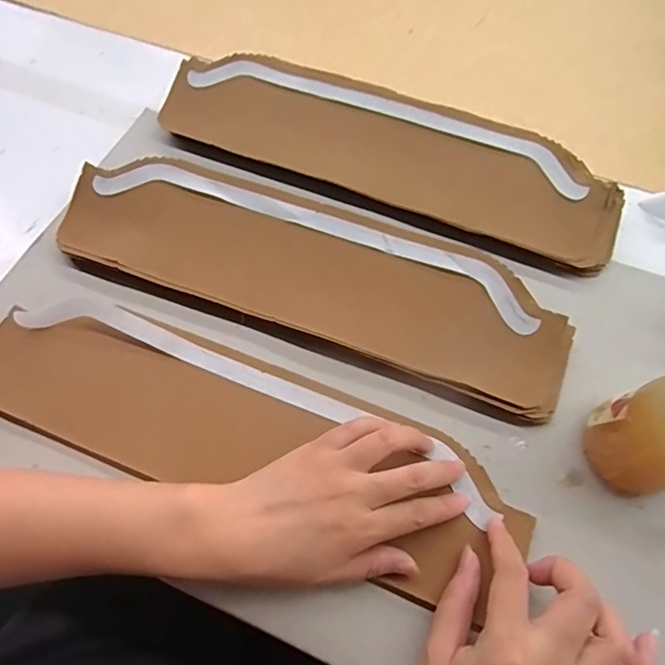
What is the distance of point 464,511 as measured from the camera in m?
0.333

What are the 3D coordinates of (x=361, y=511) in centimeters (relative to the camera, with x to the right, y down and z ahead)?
(1.8, 10.6, 29.7)

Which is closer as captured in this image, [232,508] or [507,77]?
[232,508]

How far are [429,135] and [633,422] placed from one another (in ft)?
0.981

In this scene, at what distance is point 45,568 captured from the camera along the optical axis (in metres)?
0.285

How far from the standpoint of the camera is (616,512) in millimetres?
343

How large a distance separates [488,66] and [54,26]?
47.8cm

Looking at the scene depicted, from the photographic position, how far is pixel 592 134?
49.5cm

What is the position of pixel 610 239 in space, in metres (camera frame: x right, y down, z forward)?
(0.232, -0.077, 0.417)

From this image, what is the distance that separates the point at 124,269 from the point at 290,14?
1.247ft

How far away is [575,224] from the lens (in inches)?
16.59

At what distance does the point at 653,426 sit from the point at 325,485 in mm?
200

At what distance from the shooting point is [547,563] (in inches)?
11.87

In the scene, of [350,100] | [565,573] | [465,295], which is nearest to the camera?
[565,573]

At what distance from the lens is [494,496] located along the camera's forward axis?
33.9cm

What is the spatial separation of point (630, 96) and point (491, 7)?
0.638 ft

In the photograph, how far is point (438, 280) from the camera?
1.303ft

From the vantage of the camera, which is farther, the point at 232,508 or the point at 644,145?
the point at 644,145

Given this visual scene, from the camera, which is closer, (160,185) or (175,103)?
(160,185)

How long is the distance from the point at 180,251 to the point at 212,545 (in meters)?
0.234

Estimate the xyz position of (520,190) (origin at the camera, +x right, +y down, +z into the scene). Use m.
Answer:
(0.165, -0.125, 0.438)

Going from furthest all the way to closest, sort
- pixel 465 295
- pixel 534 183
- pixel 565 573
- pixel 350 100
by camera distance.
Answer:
pixel 350 100, pixel 534 183, pixel 465 295, pixel 565 573

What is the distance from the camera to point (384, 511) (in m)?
0.303
